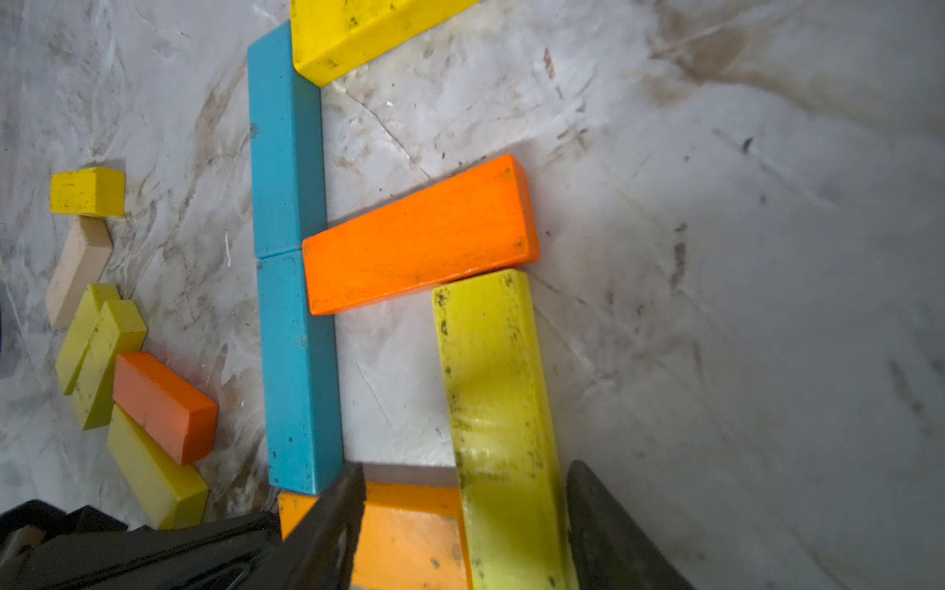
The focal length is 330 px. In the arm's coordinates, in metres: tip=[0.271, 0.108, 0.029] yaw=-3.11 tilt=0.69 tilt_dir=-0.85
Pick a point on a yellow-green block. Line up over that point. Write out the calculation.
Yellow-green block: at (490, 355)
Where the gripper would land: (471, 478)
Gap right in the image ≈ 0.006 m
Gap up in the image ≈ 0.034 m
Image right, in the arm's axes = (cos(yaw), sin(yaw)) = (cos(-3.11), sin(-3.11)) = (-1.000, -0.032)
Image up, in the arm's axes = (-sin(yaw), cos(yaw)) = (0.032, -1.000)
Move = gap right × image right + gap up × image up = 0.006 × (-1.000, -0.032) + 0.034 × (0.032, -1.000) = (-0.005, -0.034) m
Target = tip + move = (0.271, 0.108) + (-0.005, -0.034) = (0.266, 0.074) m
Length of the move = √((-0.005)² + (-0.034)²) = 0.034 m
Lined up already (within 0.02 m)? 0.034 ≥ 0.02, so no
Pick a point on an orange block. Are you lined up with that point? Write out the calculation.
Orange block: at (454, 232)
Where the gripper would land: (471, 478)
Gap right in the image ≈ -0.006 m
Gap up in the image ≈ 0.068 m
Image right, in the arm's axes = (cos(yaw), sin(yaw)) = (cos(-3.11), sin(-3.11)) = (-1.000, -0.032)
Image up, in the arm's axes = (-sin(yaw), cos(yaw)) = (0.032, -1.000)
Move = gap right × image right + gap up × image up = -0.006 × (-1.000, -0.032) + 0.068 × (0.032, -1.000) = (0.008, -0.068) m
Target = tip + move = (0.271, 0.108) + (0.008, -0.068) = (0.279, 0.040) m
Length of the move = √(0.008² + (-0.068)²) = 0.068 m
Lined up (within 0.02 m)? 0.068 ≥ 0.02, so no
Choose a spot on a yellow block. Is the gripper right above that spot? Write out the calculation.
Yellow block: at (342, 31)
Where the gripper would land: (471, 478)
Gap right in the image ≈ -0.052 m
Gap up in the image ≈ 0.141 m
Image right, in the arm's axes = (cos(yaw), sin(yaw)) = (cos(-3.11), sin(-3.11)) = (-1.000, -0.032)
Image up, in the arm's axes = (-sin(yaw), cos(yaw)) = (0.032, -1.000)
Move = gap right × image right + gap up × image up = -0.052 × (-1.000, -0.032) + 0.141 × (0.032, -1.000) = (0.057, -0.139) m
Target = tip + move = (0.271, 0.108) + (0.057, -0.139) = (0.328, -0.031) m
Length of the move = √(0.057² + (-0.139)²) = 0.150 m
Lined up (within 0.02 m)? 0.150 ≥ 0.02, so no
